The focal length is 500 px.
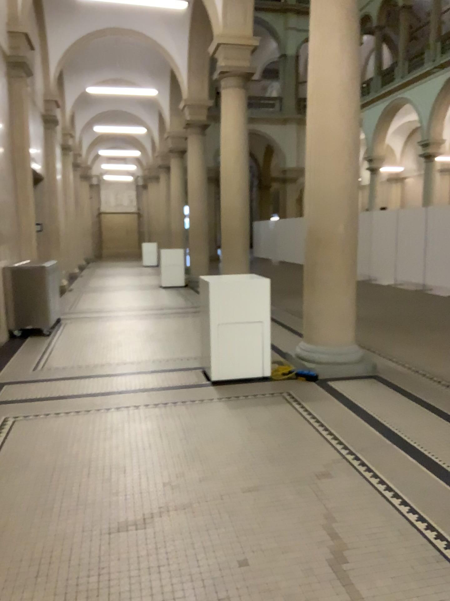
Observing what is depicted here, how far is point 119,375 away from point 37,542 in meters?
2.55

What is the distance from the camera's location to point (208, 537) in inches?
95.5

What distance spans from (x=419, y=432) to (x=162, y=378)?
7.88 ft

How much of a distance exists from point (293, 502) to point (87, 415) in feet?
6.52

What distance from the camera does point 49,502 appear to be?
2762mm

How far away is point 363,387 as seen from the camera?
4.58m

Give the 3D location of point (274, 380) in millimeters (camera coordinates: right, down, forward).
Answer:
(467, 787, 4867)

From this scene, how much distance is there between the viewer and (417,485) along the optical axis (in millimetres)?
2873

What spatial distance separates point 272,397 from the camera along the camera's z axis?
14.5 ft

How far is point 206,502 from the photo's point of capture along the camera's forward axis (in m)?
2.74

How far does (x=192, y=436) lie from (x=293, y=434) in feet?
2.38

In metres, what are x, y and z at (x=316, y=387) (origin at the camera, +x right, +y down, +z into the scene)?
(0.83, 0.81, 4.64)

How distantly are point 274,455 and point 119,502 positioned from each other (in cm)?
106

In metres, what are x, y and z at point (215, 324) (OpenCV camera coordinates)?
(-0.10, 0.24, 4.79)

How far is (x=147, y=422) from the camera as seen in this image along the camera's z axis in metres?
3.87

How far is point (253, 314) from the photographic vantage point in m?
4.88

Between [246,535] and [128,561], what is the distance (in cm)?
56

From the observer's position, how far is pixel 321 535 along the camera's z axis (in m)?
2.43
